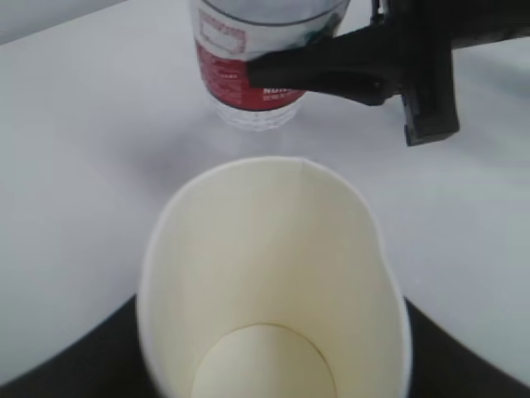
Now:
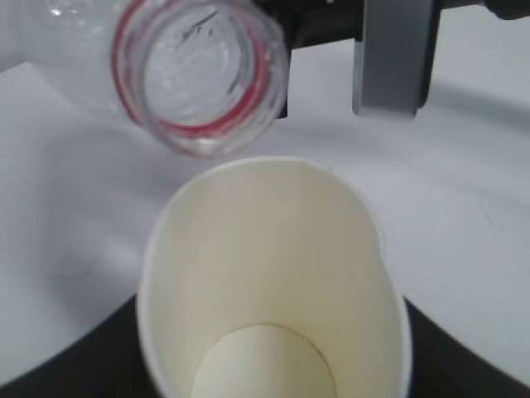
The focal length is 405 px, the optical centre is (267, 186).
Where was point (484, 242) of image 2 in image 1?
out of view
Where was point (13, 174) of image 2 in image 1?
[108, 122]
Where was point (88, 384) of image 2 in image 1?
on the gripper
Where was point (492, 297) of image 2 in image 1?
out of view
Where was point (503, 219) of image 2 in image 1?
out of view
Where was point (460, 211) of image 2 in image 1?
out of view
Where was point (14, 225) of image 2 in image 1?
[106, 170]
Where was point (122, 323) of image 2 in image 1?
on the gripper
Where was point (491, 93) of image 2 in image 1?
out of view
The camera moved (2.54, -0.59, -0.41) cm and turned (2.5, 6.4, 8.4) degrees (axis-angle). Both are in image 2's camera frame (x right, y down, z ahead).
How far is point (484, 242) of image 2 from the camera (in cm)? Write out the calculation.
Match in image 1: out of view, so can't triangulate
Depth by eye: about 28.9 cm
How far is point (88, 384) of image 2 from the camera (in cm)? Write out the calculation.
Match in image 1: it moves with the camera, so can't triangulate
Depth by eye: about 6.7 cm
